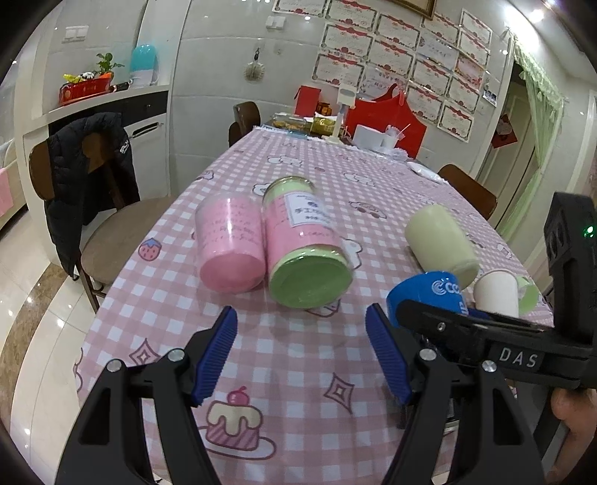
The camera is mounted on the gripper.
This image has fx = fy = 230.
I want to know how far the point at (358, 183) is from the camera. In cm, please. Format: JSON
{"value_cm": 47.9}
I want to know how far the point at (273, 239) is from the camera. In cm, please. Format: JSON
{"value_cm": 18.4}
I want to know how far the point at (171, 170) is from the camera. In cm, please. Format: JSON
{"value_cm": 132.3}
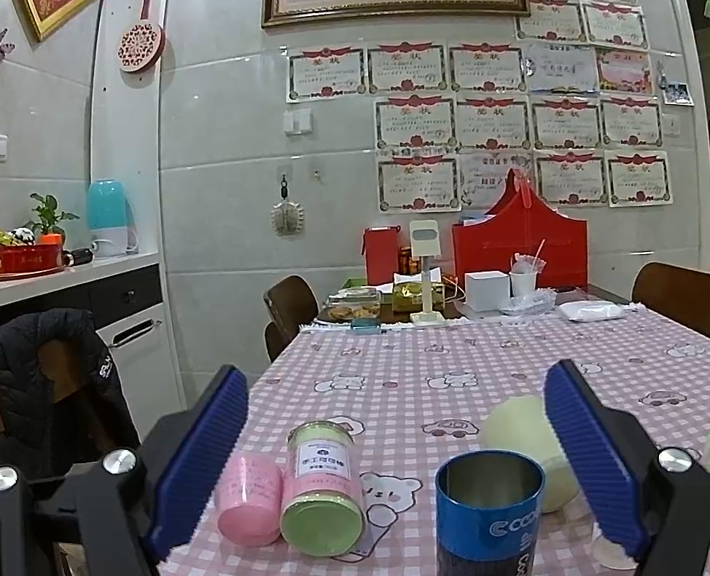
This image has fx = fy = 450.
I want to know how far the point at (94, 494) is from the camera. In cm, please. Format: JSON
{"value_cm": 6.9}
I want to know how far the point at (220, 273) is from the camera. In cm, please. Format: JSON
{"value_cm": 160.1}
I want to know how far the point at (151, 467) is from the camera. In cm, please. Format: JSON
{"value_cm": 8.1}
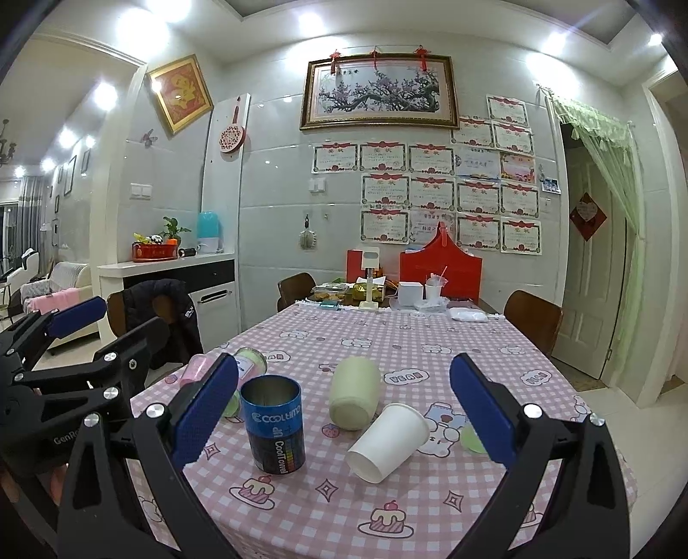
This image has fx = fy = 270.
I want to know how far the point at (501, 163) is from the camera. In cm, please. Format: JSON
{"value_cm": 123.4}
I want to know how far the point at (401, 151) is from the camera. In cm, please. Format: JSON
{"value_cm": 137.1}
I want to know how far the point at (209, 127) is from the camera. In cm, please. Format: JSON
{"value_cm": 160.6}
